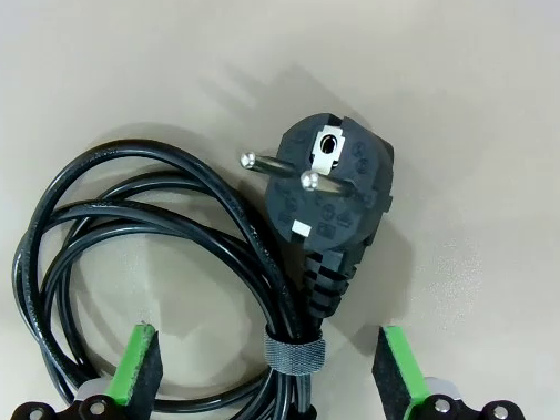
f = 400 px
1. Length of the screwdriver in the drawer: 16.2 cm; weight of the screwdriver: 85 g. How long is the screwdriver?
The screwdriver is 16.2 cm long.
2. Relative to the camera, is point <321, 258> nearer than point <7, 218>? (Y/N)
Y
3. Is the loose coil at <277, 290> less than 200 millimeters from the camera? (Y/N)
Y
4. Camera-to-point <496, 67> range?
118 millimeters
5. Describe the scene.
A black power cable lies coiled on a plain, light-coloured surface, held together by a grey strap. Its plug, with two round metal pins, rests beside the coil. Two gripper fingers with green pads reach in from the bottom edge.
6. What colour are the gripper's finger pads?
The finger pads are bright green.
7. In this picture, how far from the camera is the dark fabric strap at <294, 355>?
126 millimeters
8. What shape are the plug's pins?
The pins are cylindrical with rounded tips.
